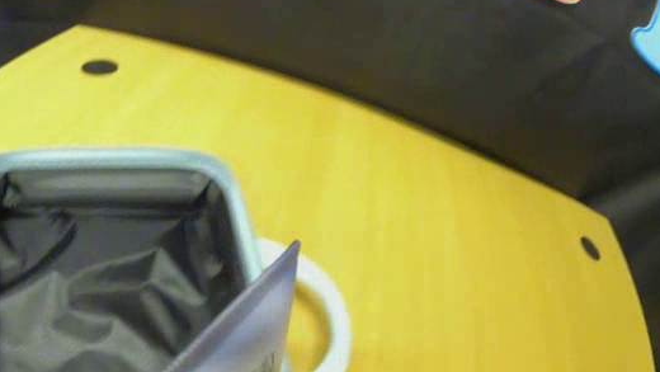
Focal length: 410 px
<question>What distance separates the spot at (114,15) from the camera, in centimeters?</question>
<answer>approx. 56.6 cm</answer>
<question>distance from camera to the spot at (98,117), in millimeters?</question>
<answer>approx. 432 mm</answer>
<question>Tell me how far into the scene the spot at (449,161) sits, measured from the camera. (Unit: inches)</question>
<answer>approx. 24.5 in</answer>
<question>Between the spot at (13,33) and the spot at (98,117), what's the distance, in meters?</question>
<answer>approx. 0.448 m</answer>
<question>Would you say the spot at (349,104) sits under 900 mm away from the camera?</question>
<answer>yep</answer>
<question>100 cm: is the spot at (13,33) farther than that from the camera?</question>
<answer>nope</answer>
